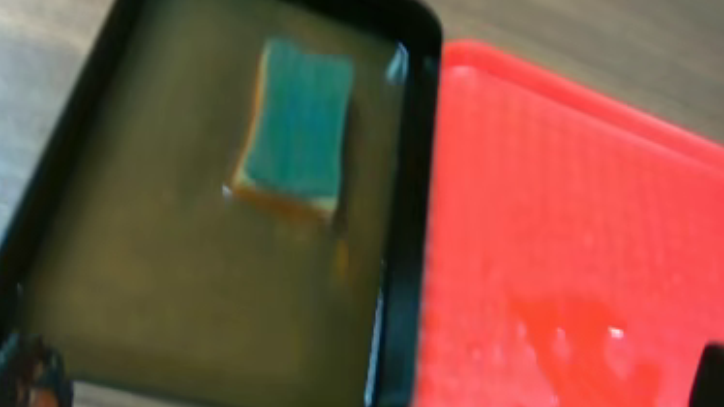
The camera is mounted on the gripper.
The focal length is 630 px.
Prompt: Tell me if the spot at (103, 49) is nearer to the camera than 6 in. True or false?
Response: false

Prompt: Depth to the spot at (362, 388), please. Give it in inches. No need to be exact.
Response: That's 13 in.

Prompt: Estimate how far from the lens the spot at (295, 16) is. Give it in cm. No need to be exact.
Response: The spot at (295, 16) sits about 40 cm away.

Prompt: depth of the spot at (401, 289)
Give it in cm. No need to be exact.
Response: Somewhere near 34 cm.

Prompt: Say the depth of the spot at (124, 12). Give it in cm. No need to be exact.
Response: 34 cm from the camera.

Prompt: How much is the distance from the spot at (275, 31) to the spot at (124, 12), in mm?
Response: Around 92 mm.

